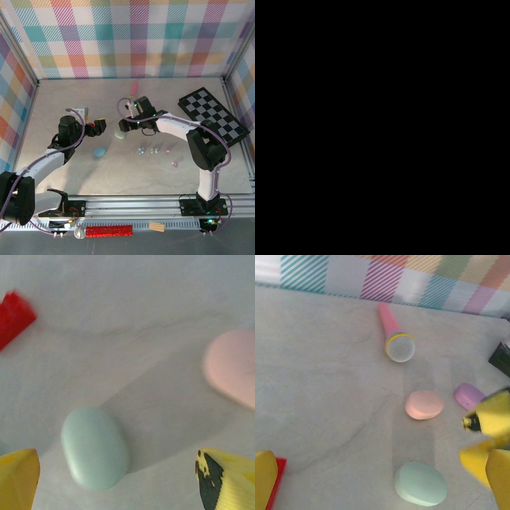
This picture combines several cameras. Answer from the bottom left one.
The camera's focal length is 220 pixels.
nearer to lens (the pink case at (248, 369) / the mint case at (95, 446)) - the pink case
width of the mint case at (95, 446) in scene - 5 cm
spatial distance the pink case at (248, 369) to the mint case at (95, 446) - 11 cm
